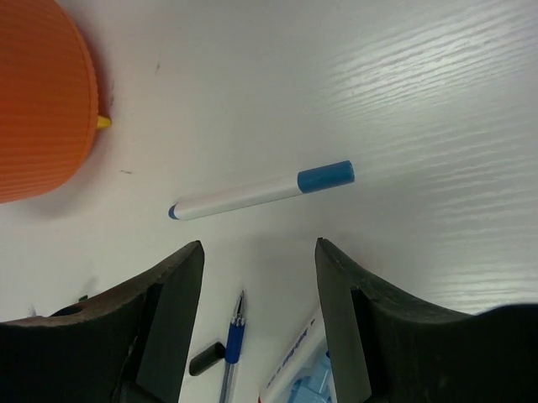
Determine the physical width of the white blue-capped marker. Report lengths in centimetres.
1.2cm
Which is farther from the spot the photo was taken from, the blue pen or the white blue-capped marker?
the blue pen
